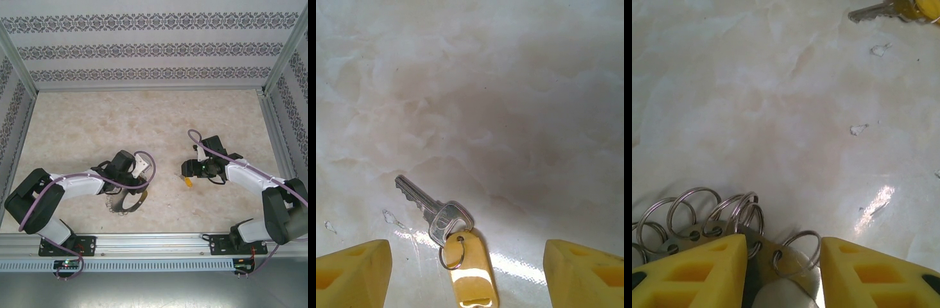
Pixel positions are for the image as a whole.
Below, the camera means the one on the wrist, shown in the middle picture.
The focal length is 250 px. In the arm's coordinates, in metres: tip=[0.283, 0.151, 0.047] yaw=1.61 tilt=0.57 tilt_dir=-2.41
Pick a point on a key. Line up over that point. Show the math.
Key: pixel (450, 221)
Where the gripper would land: (495, 224)
Gap right in the picture ≈ -0.024 m
Gap up in the picture ≈ -0.001 m
Picture right, in the arm's axes = (cos(yaw), sin(yaw)) = (cos(1.61), sin(1.61)) = (-0.039, 0.999)
Picture up, in the arm's axes = (-sin(yaw), cos(yaw)) = (-0.999, -0.039)
Move = gap right × picture right + gap up × picture up = -0.024 × (-0.039, 0.999) + (-0.001) × (-0.999, -0.039) = (0.002, -0.024) m
Target = tip + move = (0.283, 0.151) + (0.002, -0.024) = (0.285, 0.127) m
Distance to move = √(0.002² + (-0.024)²) = 0.024 m
Lined up before moving (within 0.02 m)? 0.024 ≥ 0.02, so no
